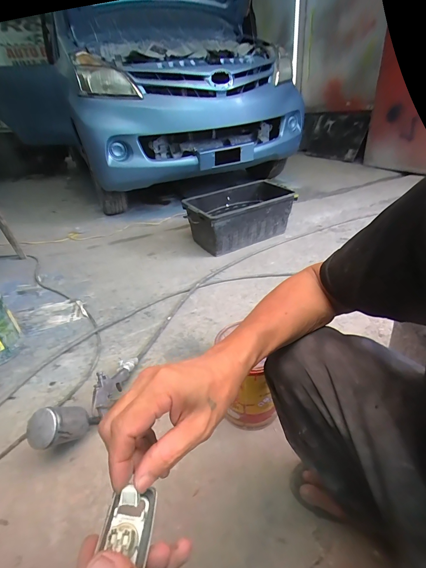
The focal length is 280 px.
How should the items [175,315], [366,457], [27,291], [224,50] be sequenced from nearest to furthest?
[366,457] → [175,315] → [27,291] → [224,50]

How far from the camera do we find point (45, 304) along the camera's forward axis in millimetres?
1172

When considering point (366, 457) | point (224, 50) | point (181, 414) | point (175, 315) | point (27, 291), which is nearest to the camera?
point (181, 414)

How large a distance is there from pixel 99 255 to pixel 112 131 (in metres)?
0.611

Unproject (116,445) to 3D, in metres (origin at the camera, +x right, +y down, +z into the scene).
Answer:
(-0.070, 0.117, 0.205)

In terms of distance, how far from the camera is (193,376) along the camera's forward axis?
0.234m

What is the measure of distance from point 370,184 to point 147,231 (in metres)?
1.534

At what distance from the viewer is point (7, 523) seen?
0.553m

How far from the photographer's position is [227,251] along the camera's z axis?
1.449 metres

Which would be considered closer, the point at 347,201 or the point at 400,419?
the point at 400,419

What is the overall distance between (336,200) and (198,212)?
3.264 feet

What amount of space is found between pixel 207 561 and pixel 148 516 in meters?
0.431

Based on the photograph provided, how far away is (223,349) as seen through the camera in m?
0.288

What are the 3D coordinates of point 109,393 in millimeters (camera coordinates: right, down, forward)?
(-267, 284, 729)

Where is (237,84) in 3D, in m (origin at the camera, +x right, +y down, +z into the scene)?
(0.118, -0.978, 1.381)

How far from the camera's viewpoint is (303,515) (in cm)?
54.3

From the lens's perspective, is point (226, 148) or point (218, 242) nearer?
point (218, 242)

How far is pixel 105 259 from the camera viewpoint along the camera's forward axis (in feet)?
4.796

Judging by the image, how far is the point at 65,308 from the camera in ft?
3.759

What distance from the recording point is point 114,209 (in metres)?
1.890

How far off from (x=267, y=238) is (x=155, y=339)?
87.9 cm

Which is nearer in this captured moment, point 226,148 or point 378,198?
point 226,148

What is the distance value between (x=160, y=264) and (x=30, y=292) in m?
0.588
